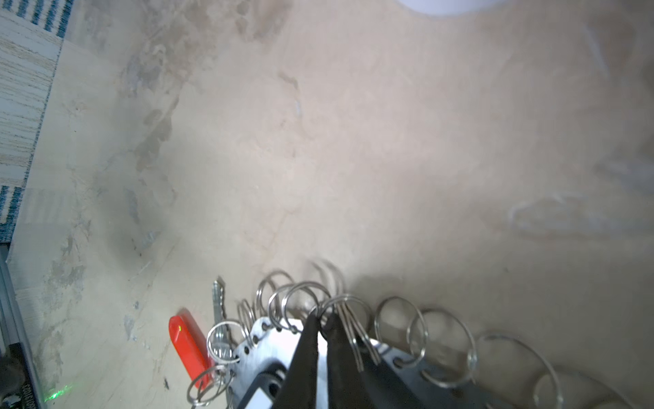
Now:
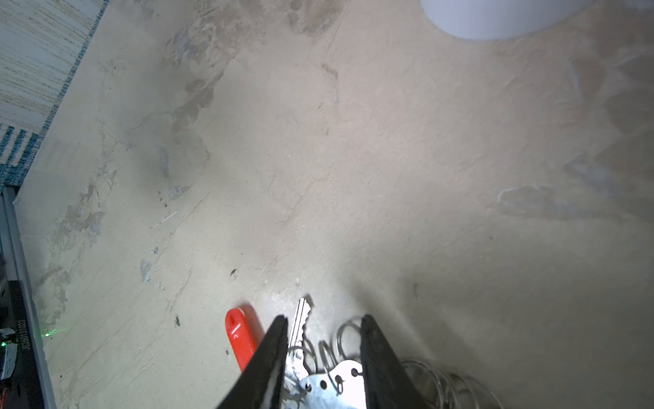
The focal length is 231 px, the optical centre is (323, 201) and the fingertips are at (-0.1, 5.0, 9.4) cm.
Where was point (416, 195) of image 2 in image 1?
[405, 221]
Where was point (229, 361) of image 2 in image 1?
out of view
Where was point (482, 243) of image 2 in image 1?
[495, 277]
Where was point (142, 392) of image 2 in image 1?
out of view
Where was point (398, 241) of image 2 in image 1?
[389, 280]
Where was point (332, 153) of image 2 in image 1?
[302, 179]
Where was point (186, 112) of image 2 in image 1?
[148, 149]
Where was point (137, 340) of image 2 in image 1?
[130, 405]
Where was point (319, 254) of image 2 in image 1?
[301, 302]
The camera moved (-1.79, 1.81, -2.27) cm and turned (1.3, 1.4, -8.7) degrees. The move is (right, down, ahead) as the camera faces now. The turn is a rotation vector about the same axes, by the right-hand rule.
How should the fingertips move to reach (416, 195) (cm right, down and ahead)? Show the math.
In image 1: (405, 221)
Lens distortion: small
Corrected for the turn = (405, 221) rotated by (-1.3, -1.4, 8.7) degrees = (395, 238)
Parallax in y = 238 - 195 = 43 px
Pixels from centre = 238 - 201 = 37 px
Depth = (focal length * move down - pixels from centre * move ahead) / parallax = (231 * 1.81 - 37 * (-2.27)) / 43 = (418.11 - (-83.99)) / 43 = 502.1 / 43 = 11.7 cm
Right of the camera = (x - centre x) * depth / focal length = (416 - 323) * 11.7 / 231 = 4.7 cm
Down from the camera = (y - centre y) * depth / focal length = (195 - 201) * 11.7 / 231 = -0.3 cm
From the fingertips = (right, down, depth) - fingertips = (4.7, -0.3, 11.7) - (-0.1, 5.0, 9.4) = (4.8, -5.3, 2.3) cm
Between the fingers? no
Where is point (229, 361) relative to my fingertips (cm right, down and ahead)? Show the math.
In image 1: out of view, so can't triangulate
Depth by eye: about 15.2 cm
Right of the camera: about -6.2 cm
Down from the camera: about 9.9 cm
From the fingertips = (right, down, depth) - fingertips = (-6.2, 9.9, 15.2) - (-0.1, 5.0, 9.4) = (-6.1, 4.9, 5.8) cm
Between the fingers? no
